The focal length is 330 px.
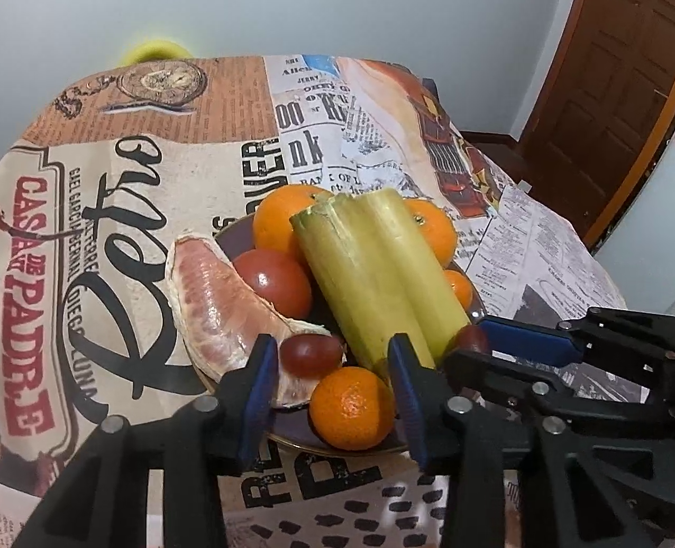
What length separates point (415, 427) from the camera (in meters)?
0.078

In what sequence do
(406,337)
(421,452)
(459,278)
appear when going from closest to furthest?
(421,452) → (406,337) → (459,278)

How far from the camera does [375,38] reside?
1.085 metres

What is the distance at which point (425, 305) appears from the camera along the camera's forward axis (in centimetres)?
16.8

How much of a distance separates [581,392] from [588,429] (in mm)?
160

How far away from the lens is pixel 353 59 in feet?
1.473

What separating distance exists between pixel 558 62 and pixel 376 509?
223.5cm

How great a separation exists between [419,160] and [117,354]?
0.334m

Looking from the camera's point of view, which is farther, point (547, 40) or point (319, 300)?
point (547, 40)

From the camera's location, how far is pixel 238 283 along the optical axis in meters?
0.147

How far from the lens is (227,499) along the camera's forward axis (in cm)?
12.2

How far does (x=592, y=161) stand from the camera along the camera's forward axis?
4.494 ft

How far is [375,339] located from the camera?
0.475ft

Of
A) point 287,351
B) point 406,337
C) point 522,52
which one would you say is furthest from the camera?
point 522,52

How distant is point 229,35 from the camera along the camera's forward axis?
0.871m

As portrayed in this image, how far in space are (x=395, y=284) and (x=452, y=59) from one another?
1.636m

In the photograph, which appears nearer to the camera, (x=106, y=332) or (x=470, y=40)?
(x=106, y=332)

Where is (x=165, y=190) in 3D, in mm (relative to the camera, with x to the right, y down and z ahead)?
(-153, -73, 253)

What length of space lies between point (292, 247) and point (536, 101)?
7.177ft

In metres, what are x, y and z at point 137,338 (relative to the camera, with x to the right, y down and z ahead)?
(-0.118, 0.040, 0.163)

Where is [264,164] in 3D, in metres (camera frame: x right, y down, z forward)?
(-0.072, -0.108, 0.303)

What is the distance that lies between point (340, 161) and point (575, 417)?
29.3 cm

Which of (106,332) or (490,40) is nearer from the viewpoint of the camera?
(106,332)
